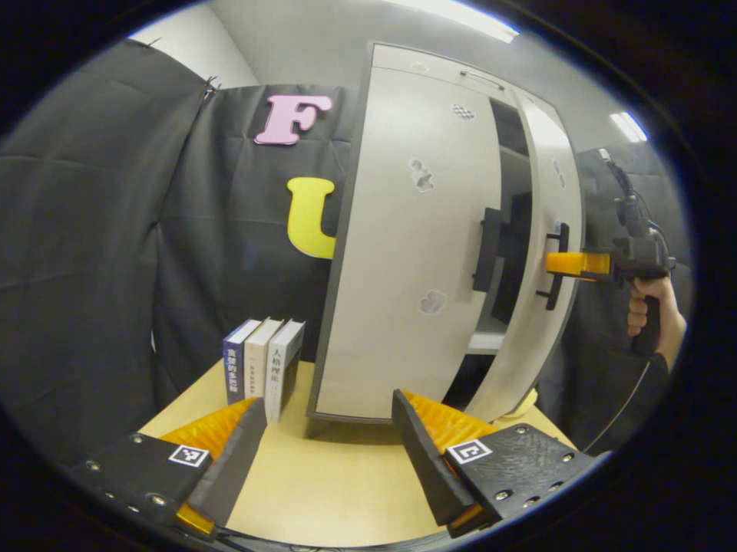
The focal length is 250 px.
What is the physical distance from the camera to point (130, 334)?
53.4cm

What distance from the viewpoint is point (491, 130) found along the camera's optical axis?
0.36 m

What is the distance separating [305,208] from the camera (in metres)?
0.80

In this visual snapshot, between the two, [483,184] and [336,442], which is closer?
[483,184]

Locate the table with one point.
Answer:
(326, 491)

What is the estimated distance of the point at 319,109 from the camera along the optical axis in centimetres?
78.8

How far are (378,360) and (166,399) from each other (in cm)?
106.3

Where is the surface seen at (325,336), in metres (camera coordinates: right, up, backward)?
(-0.070, -0.116, -0.397)

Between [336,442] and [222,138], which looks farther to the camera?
[222,138]

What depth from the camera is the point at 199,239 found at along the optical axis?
2.424 feet

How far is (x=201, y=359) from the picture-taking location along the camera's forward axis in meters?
0.79

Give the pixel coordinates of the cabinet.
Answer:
(441, 73)

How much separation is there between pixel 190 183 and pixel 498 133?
101.3 centimetres

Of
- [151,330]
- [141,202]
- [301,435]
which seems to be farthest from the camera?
[151,330]

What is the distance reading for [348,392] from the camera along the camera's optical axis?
0.42 m

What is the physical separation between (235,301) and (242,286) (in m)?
0.07

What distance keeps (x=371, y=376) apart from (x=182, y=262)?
818mm

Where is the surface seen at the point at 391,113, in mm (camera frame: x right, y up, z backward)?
(56, 324, -344)

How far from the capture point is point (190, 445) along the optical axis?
6.1cm
